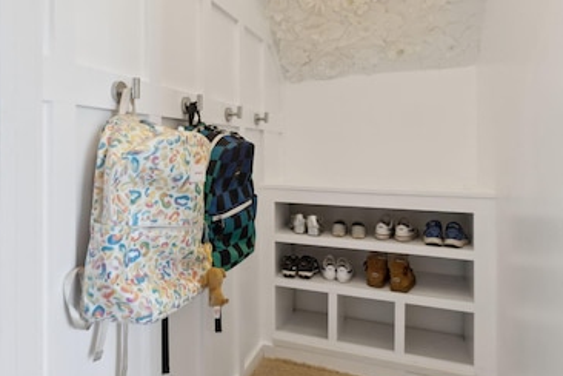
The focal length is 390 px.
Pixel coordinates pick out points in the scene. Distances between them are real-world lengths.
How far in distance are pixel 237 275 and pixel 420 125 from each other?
1.16m

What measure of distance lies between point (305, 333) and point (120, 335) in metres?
1.31

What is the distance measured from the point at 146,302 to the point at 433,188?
5.32ft

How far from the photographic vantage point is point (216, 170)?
1.00m

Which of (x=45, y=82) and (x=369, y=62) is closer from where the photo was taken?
(x=45, y=82)

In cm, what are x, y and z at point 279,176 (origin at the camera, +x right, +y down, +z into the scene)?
(-4, -7, 212)

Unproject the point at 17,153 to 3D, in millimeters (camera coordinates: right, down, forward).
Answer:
(-379, -48, 487)

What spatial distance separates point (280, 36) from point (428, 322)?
162 centimetres

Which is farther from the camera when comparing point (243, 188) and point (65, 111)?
point (243, 188)

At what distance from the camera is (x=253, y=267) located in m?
1.80

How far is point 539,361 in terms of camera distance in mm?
1240

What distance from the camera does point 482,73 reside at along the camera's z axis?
1.87m

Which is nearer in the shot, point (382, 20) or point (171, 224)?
point (171, 224)

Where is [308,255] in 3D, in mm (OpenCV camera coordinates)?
(114, 353, 2204)

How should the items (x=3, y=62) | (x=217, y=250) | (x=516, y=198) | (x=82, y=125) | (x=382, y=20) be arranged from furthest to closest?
(x=382, y=20)
(x=516, y=198)
(x=217, y=250)
(x=82, y=125)
(x=3, y=62)

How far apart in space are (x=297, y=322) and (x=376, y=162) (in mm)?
922

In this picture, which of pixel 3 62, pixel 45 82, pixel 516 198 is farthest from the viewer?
pixel 516 198

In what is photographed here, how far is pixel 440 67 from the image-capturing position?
199cm

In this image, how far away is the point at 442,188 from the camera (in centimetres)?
202

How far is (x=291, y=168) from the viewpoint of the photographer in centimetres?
219

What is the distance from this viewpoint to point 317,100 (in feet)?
7.00

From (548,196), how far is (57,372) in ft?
3.96

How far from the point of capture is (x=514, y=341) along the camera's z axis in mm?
1517
